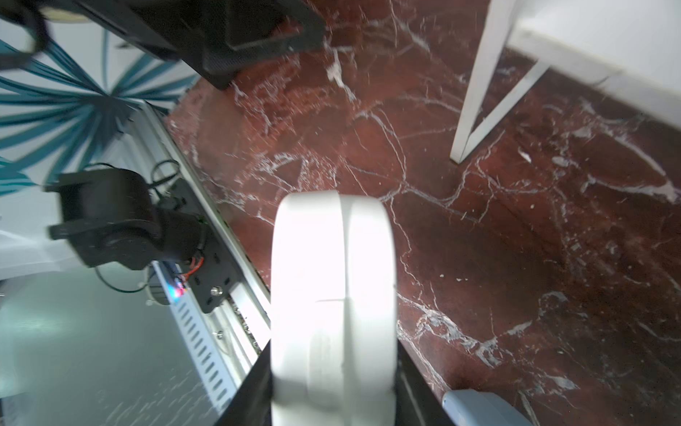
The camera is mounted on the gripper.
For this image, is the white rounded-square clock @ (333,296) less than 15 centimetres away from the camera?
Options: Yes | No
Yes

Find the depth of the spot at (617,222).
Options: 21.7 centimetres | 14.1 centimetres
21.7 centimetres

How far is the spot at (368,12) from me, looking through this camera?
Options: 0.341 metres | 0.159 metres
0.341 metres

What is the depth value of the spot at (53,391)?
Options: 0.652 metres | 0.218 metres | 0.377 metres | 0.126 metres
0.377 metres

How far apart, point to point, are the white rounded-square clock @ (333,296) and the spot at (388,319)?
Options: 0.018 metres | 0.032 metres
0.018 metres

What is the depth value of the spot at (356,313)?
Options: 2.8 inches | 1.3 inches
2.8 inches

